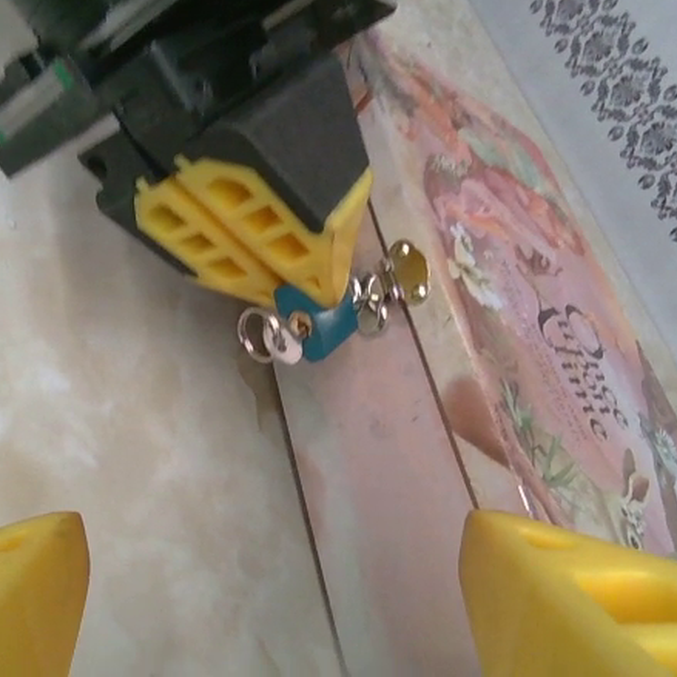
Q1. Starting from the middle of the photo, should the arm slide left or right to avoid the cursive title seen at (585, 355)?
A1. left

Q2. Ignoring the half of the frame that the part of the pink tin box seen at (503, 267) is missing from, which half remains to look at, right or left?
A2. right

